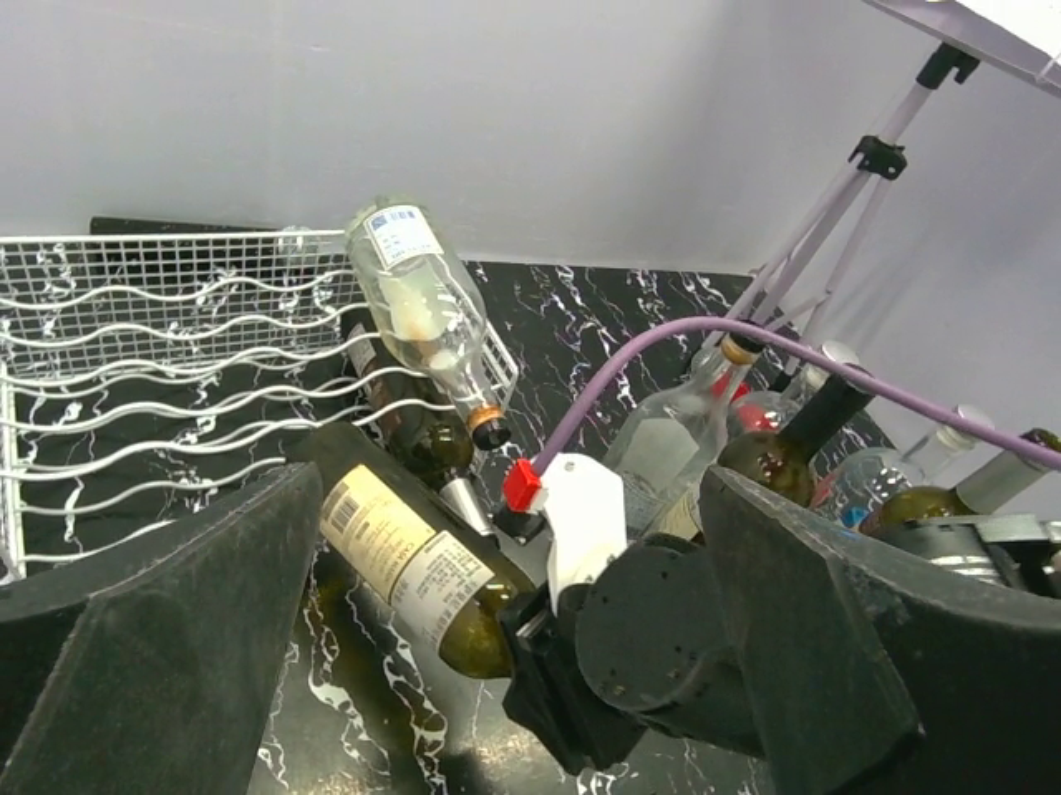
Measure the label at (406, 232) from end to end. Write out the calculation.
Real size ≈ 4.9 cm
Endpoints: (373, 242), (429, 227)
Size in the image = √((429 − 373)² + (242 − 227)²) = 58 px
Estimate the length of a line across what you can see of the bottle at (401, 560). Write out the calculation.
Real size ≈ 6.8 cm
Endpoints: (374, 588), (450, 512)
Size in the image = √((450 − 374)² + (588 − 512)²) = 107 px
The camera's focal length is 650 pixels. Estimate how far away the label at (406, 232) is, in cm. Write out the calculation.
Distance = focal length × real size ÷ size in the image = 650 × 4.9 ÷ 58 = 54.9 cm
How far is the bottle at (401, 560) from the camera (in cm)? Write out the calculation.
Distance = focal length × real size ÷ size in the image = 650 × 6.8 ÷ 107 = 41.3 cm
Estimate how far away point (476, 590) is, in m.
0.389
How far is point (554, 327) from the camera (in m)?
0.844
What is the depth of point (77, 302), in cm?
60.2
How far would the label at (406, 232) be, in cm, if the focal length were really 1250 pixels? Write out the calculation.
Distance = focal length × real size ÷ size in the image = 1250 × 4.9 ÷ 58 = 105.6 cm
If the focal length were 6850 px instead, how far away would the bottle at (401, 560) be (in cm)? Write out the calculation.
Distance = focal length × real size ÷ size in the image = 6850 × 6.8 ÷ 107 = 435.3 cm
